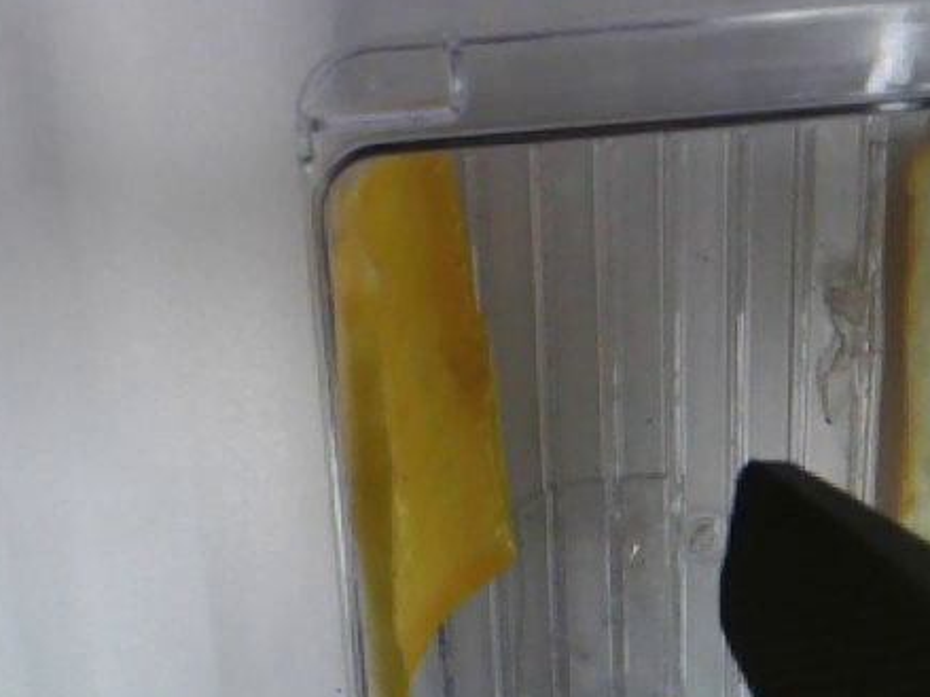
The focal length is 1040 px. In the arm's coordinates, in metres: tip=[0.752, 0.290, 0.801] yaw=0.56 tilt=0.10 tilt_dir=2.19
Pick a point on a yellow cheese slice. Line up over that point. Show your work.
Yellow cheese slice: at (416, 376)
Where the gripper would land: (315, 339)
Gap right in the image: about 0.015 m
Gap up in the image: about 0.007 m (as if seen from straight overhead; perspective puts the point's pixel below the landing spot)
Image right, in the arm's axes = (cos(yaw), sin(yaw)) = (cos(0.56), sin(0.56)) = (0.847, 0.531)
Image up, in the arm's axes = (-sin(yaw), cos(yaw)) = (-0.531, 0.847)
Move = gap right * image right + gap up * image up = 0.015 * (0.847, 0.531) + 0.007 * (-0.531, 0.847) = (0.009, 0.014) m
Target = tip + move = (0.752, 0.290) + (0.009, 0.014) = (0.761, 0.304) m
Length of the move = sqrt(0.009^2 + 0.014^2) = 0.017 m
Lined up before the move (within 0.02 m)? 0.017 < 0.02, so yes
